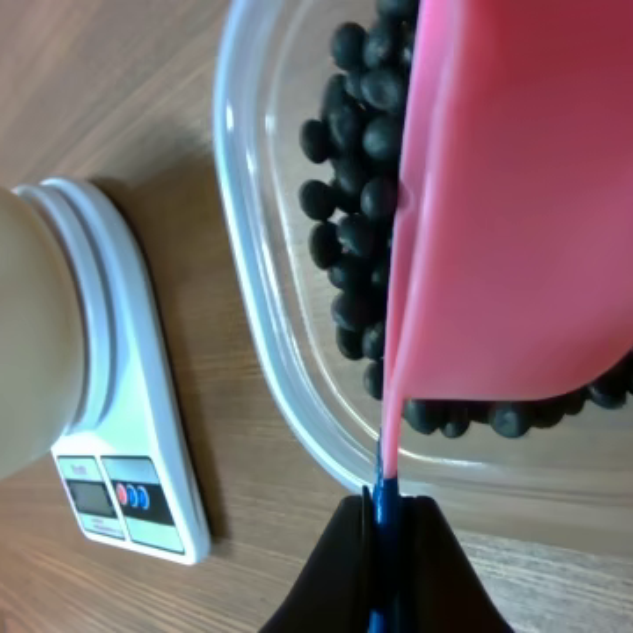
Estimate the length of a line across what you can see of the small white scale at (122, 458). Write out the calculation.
True size ~ 21.1 cm
Edges: (55, 180), (145, 552)
Size in pixels = sqrt((145 - 55)**2 + (552 - 180)**2) = 383 px
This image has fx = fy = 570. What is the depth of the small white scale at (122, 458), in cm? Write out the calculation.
Depth = focal length * true size / size in pixels = 570 * 21.1 / 383 = 31.4 cm
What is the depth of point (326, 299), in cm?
13.1
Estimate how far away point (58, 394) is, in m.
0.26
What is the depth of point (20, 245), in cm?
24.9
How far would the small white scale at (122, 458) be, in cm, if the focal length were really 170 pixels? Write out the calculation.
Depth = focal length * true size / size in pixels = 170 * 21.1 / 383 = 9.4 cm
